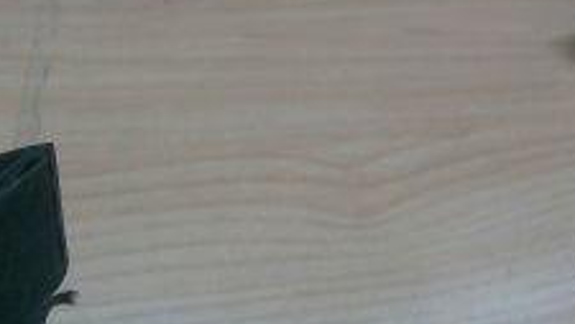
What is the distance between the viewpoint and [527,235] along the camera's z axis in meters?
0.19

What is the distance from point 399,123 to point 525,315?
9.8 centimetres

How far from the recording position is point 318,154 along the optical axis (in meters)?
0.22

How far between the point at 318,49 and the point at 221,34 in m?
0.05

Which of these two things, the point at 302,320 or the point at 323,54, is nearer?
the point at 302,320

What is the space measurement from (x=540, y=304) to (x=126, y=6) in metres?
0.25

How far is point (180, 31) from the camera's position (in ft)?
0.95

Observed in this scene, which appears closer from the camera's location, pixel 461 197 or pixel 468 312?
pixel 468 312

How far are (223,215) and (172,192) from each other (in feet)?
0.07

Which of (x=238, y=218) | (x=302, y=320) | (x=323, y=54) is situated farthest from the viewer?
(x=323, y=54)

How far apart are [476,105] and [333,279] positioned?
0.13m

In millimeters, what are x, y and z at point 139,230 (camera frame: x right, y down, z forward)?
(-48, 22, 179)

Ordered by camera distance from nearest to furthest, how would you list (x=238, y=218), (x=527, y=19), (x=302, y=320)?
(x=302, y=320), (x=238, y=218), (x=527, y=19)

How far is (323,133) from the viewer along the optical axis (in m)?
0.23

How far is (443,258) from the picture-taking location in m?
0.18

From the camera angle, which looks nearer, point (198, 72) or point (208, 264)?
point (208, 264)

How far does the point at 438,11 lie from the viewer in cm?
33.6

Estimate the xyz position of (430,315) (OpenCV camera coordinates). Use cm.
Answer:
(4.2, 4.5, 16.4)

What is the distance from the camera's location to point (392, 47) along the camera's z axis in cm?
29.4

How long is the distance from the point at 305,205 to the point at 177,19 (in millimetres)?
157

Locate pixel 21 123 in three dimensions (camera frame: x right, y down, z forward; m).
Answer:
(-0.106, -0.015, 0.219)

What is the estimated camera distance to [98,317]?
15.4 centimetres

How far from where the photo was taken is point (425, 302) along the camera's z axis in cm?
16.7
